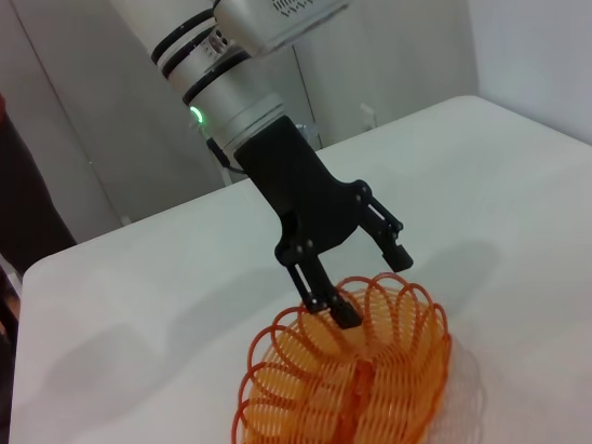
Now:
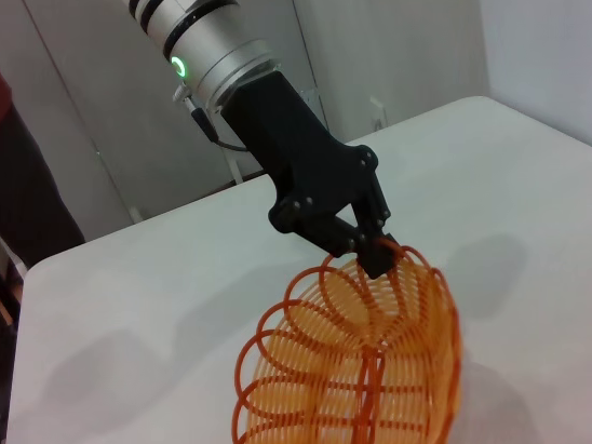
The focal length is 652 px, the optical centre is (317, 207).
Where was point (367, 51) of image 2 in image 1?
[357, 57]
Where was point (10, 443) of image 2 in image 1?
[13, 433]
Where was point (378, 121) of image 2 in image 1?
[368, 126]
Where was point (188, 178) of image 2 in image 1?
[180, 186]
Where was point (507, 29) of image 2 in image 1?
[495, 29]
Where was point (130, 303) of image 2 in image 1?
[129, 298]
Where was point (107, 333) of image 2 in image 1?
[107, 327]
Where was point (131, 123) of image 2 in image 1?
[122, 132]
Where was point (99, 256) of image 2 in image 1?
[97, 255]
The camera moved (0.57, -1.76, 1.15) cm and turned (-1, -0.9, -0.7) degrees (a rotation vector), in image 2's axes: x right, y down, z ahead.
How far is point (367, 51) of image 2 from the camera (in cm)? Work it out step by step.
Same point in image 1: (357, 57)
Lens distortion: small
With the camera's turn undone = (357, 57) rotated by (1, 0.9, 0.7) degrees = (369, 45)
Disparity in y = 45 - 51 = -6 px, too small to triangulate
Depth by eye ≈ 164.5 cm
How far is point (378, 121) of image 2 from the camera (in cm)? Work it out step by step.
Same point in image 1: (368, 126)
Lens distortion: small
With the camera's turn undone = (368, 126) rotated by (1, 0.9, 0.7) degrees = (380, 115)
Disparity in y = 115 - 121 = -6 px, too small to triangulate
Depth by eye ≈ 177.4 cm
